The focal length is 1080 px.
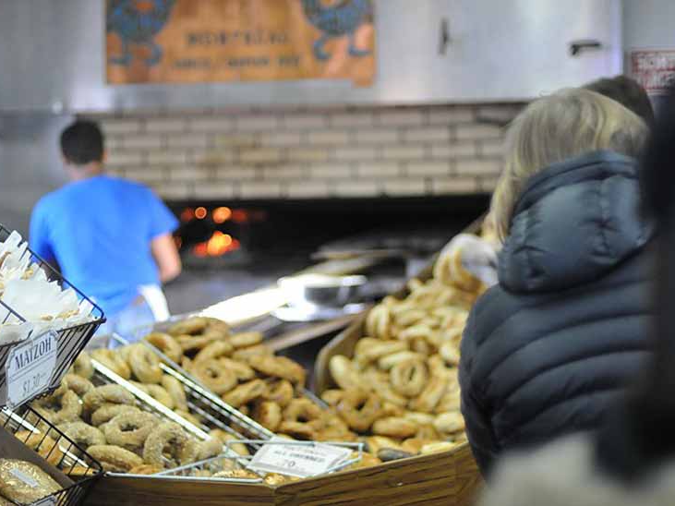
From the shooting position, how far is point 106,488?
2.62 m

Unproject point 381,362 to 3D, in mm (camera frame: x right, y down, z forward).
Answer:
(181, 446, 4409)

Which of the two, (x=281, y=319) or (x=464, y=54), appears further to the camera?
(x=464, y=54)

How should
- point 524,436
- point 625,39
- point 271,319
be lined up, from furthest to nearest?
point 625,39
point 271,319
point 524,436

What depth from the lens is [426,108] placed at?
6.74 m

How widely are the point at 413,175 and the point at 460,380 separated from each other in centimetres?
455

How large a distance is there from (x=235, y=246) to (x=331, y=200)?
883 mm

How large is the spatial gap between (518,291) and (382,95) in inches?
178

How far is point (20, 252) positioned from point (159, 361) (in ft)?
4.07

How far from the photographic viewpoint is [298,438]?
133 inches

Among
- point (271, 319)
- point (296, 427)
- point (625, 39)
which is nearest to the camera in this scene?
point (296, 427)

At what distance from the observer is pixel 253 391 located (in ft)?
11.5

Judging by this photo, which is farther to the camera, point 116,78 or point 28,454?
point 116,78

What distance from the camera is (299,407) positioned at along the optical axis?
355 centimetres

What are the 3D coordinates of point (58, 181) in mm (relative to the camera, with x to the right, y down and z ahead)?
(-1760, -452, 6805)

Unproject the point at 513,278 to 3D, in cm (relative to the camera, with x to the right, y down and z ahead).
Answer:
(33, 5, 203)

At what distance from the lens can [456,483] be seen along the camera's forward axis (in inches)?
114

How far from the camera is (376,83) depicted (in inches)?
253

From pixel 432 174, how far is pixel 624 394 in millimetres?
5950

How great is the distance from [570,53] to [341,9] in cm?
137

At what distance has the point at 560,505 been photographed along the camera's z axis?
80cm

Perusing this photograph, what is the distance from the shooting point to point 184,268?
735cm
